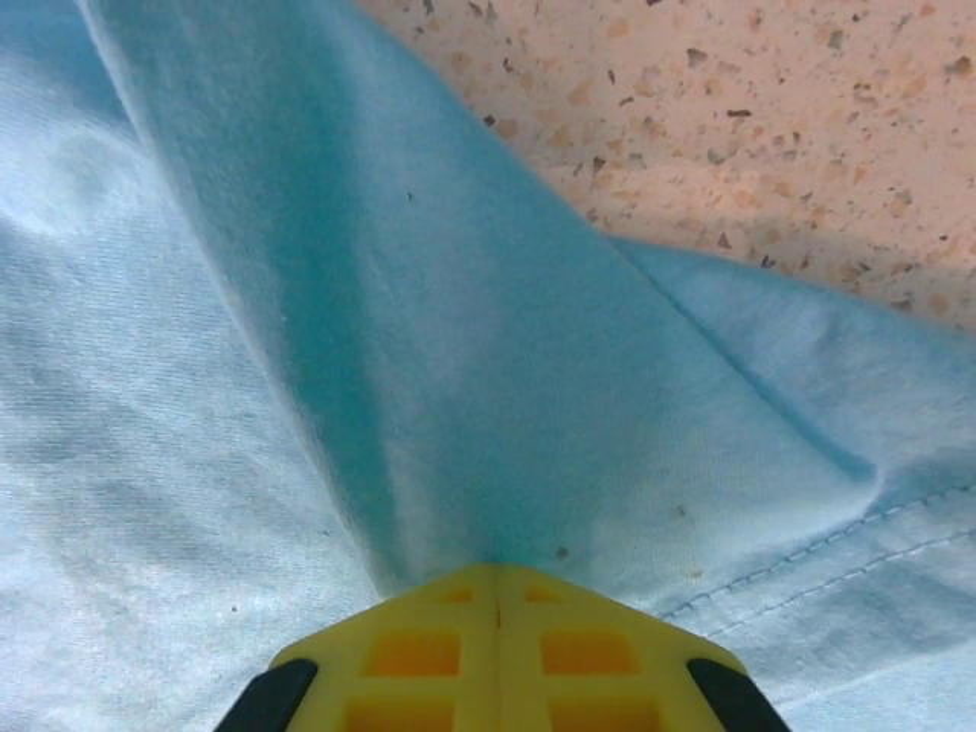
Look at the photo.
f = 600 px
Prompt: How far sideways must you move the gripper to be aligned with the blue cloth near <462, 380>? In mm, please. Format: JSON Use signs: + is left.
Response: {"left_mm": 5}

Prompt: How far forward along the gripper's pointing direction does the blue cloth near <462, 380> sit relative to the gripper's fingertips? In mm, please. Format: JSON
Response: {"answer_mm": 8}

